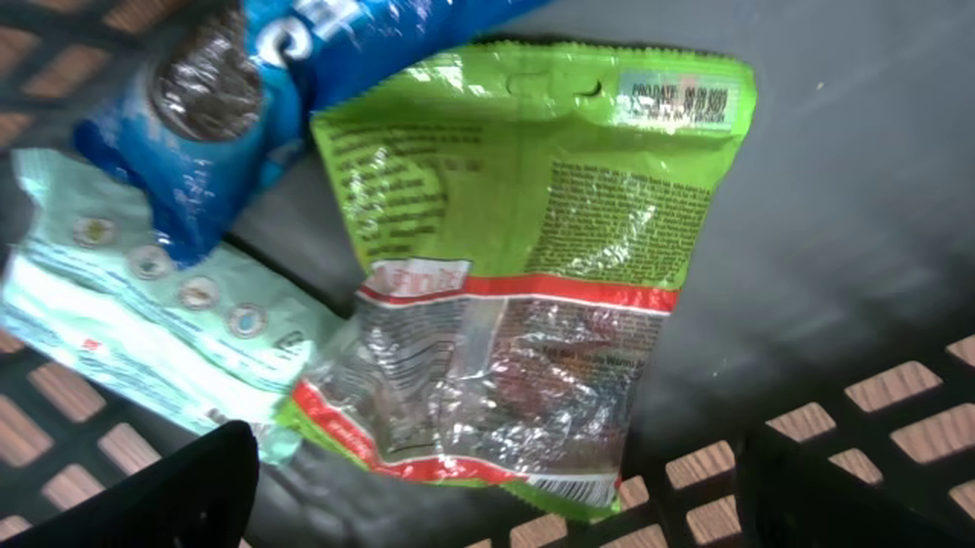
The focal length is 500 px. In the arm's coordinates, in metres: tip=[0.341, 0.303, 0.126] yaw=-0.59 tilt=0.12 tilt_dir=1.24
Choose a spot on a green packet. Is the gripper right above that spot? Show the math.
Green packet: pixel (518, 274)
Spot straight below the gripper: (493, 308)
Error right in the picture ≈ 0.008 m
Error up in the picture ≈ 0.011 m
Picture right, in the arm's axes = (cos(yaw), sin(yaw)) = (cos(-0.59), sin(-0.59)) = (0.831, -0.556)
Picture up, in the arm's axes = (-sin(yaw), cos(yaw)) = (0.556, 0.831)
Move = error right × picture right + error up × picture up = 0.008 × (0.831, -0.556) + 0.011 × (0.556, 0.831) = (0.013, 0.005) m
Target = tip + move = (0.341, 0.303) + (0.013, 0.005) = (0.354, 0.308) m
Length of the move = √(0.013² + 0.005²) = 0.014 m
Lined up (within 0.02 m)? 0.014 < 0.02, so yes
